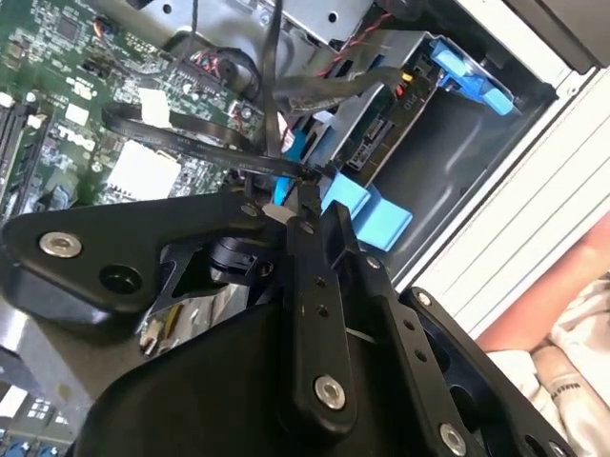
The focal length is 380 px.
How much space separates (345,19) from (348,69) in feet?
0.114

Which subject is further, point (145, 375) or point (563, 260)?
point (563, 260)

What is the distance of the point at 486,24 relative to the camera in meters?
0.149

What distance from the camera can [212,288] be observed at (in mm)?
104

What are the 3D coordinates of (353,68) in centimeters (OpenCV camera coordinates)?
(3.0, -9.8, 22.9)

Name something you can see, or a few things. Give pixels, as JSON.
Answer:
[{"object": "black wire", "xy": [192, 145]}]

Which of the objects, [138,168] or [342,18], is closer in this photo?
[342,18]

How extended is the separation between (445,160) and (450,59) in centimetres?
7.7

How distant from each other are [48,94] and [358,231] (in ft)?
0.807

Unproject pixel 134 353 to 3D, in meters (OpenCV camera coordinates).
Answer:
(-0.031, 0.023, 0.068)

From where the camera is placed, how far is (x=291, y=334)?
2.91 inches

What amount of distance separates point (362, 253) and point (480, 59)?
115 mm

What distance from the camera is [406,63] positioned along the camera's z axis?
172 mm

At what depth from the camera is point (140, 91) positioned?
27.8 centimetres

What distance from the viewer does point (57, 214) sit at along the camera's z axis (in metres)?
0.073

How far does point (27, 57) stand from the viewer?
0.259 m

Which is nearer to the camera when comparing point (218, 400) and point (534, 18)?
point (218, 400)

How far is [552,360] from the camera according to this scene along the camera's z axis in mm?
613
